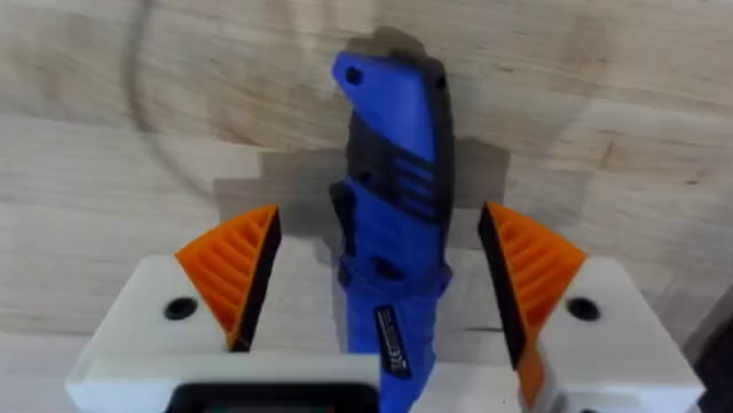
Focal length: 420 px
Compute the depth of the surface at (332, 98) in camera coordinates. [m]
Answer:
I'd say 0.189 meters.
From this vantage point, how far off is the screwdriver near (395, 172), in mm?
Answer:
It's roughly 167 millimeters from the lens.
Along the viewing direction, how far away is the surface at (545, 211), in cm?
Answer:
I'd estimate 22.6 centimeters.
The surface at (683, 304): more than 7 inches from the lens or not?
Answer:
yes
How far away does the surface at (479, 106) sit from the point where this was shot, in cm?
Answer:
Depth: 19.6 centimeters.
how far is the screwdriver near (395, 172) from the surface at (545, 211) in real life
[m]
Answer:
Somewhere around 0.104 meters.
